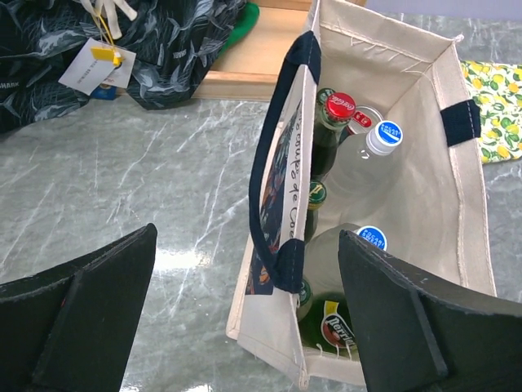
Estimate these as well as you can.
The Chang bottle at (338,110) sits 17.3 centimeters from the gripper's fingertips.
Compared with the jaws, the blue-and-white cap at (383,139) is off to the right.
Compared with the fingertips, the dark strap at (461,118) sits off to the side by 18.6 centimeters right.
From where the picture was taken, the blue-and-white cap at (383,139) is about 31.7 centimeters away.
